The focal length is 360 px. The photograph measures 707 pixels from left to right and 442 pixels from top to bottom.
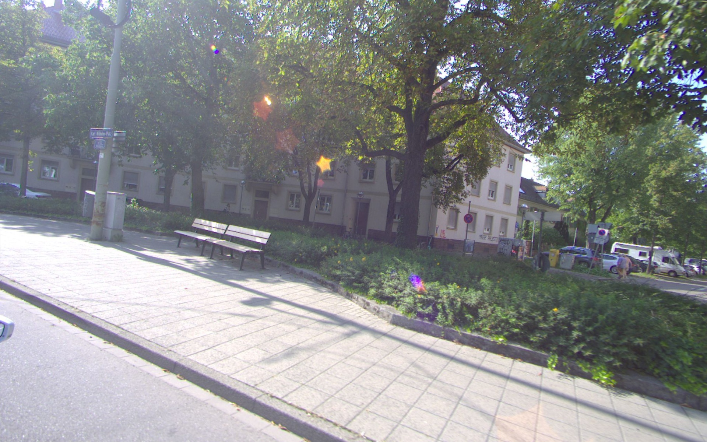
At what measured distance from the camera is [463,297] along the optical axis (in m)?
5.07

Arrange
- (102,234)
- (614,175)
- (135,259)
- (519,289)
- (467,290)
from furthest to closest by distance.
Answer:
(614,175) > (102,234) > (135,259) > (467,290) > (519,289)

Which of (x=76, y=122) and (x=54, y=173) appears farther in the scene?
(x=54, y=173)

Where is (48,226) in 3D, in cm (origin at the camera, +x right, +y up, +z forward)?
(-1047, 15, 1239)

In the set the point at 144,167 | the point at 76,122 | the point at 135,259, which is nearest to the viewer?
the point at 135,259

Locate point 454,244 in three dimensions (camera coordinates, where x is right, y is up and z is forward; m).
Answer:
(8.14, -1.08, 29.75)

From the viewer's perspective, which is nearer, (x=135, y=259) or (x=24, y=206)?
(x=135, y=259)

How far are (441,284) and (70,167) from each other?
123 feet

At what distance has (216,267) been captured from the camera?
806cm

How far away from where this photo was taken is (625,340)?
397 cm

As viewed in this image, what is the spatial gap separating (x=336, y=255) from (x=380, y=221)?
71.0 feet

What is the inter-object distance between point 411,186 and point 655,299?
7.28m

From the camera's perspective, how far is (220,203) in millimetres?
34192

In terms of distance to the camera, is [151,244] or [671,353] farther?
[151,244]

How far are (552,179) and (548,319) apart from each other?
38.7 m

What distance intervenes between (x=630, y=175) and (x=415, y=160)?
3800 cm

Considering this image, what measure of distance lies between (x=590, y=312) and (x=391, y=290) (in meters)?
2.57

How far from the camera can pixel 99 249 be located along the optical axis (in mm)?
8977

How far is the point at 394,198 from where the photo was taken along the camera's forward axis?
25834 millimetres

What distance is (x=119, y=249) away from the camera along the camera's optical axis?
9.21 meters

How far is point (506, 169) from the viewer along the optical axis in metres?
34.0

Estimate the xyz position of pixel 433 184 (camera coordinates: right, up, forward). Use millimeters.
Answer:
(6131, 3503, 28443)

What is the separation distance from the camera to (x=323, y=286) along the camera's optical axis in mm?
7079
